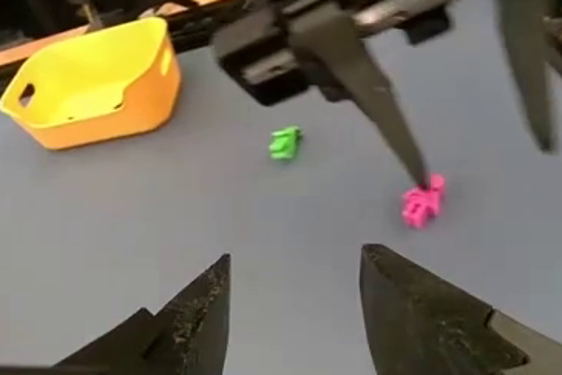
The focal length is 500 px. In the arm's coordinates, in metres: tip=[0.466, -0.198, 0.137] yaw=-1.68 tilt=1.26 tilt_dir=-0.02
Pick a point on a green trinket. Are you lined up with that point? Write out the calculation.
Green trinket: at (283, 144)
Spot straight below the gripper: below the picture
Offset right in the picture: about -0.010 m
Offset up in the picture: about 0.213 m
Picture right, in the arm's axes = (cos(yaw), sin(yaw)) = (cos(-1.68), sin(-1.68)) = (-0.109, -0.994)
Picture up, in the arm's axes = (-sin(yaw), cos(yaw)) = (0.994, -0.109)
Move = offset right * picture right + offset up * picture up = -0.010 * (-0.109, -0.994) + 0.213 * (0.994, -0.109) = (0.213, -0.013) m
Target = tip + move = (0.466, -0.198) + (0.213, -0.013) = (0.679, -0.211) m
Distance to move = sqrt(0.213^2 + (-0.013)^2) = 0.213 m
Lined up (within 0.02 m)? 0.213 >= 0.02, so no
